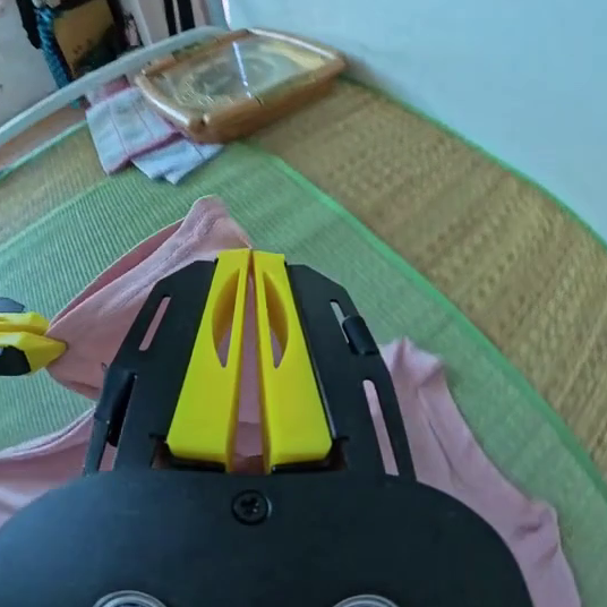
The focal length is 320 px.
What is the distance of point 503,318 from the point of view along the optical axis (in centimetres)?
36.5

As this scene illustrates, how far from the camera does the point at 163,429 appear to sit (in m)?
0.061

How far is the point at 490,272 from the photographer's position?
393 mm

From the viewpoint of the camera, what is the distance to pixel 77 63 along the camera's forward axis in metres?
1.451

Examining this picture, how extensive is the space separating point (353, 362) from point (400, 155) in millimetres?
512

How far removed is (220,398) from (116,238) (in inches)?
19.21

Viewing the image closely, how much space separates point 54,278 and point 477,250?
2.127 ft

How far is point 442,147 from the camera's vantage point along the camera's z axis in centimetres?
50.2

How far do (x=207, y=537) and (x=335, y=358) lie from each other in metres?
0.051

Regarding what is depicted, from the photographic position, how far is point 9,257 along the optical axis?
438mm

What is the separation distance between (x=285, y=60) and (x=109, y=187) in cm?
47.4

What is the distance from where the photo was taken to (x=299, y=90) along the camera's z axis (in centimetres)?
52.1

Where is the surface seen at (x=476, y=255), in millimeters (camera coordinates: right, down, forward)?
(239, -59, 406)

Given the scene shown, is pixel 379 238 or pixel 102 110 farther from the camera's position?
pixel 102 110

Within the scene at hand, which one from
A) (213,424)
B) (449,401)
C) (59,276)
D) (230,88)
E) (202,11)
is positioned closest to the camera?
(213,424)

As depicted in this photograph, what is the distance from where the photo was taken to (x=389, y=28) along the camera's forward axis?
18.07 inches

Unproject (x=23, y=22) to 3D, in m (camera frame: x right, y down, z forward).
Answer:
(-2.054, -2.086, 1.128)

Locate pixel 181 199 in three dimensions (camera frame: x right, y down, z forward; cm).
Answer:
(-19.9, -16.9, 47.8)

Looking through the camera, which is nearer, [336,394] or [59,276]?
[336,394]

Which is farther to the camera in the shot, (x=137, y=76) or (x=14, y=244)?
(x=137, y=76)

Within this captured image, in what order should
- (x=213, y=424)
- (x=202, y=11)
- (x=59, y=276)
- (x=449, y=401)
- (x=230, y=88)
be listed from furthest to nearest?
(x=202, y=11) > (x=230, y=88) > (x=59, y=276) > (x=449, y=401) > (x=213, y=424)

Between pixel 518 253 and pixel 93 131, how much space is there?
90.0 cm

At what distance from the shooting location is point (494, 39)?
0.336 metres
